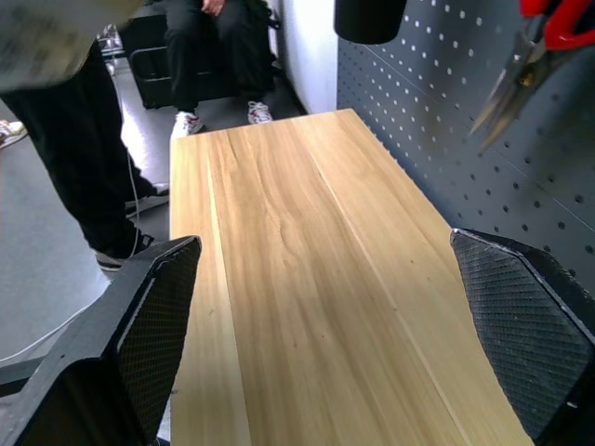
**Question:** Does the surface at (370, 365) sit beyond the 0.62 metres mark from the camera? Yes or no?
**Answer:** No

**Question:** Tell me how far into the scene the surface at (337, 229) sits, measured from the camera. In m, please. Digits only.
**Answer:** 0.395

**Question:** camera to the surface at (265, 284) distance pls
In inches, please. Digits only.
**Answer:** 13.7

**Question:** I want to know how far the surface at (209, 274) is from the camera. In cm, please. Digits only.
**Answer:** 36.0

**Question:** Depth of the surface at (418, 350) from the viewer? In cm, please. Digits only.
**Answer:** 28.7

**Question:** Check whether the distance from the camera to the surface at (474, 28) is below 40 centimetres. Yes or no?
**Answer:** Yes

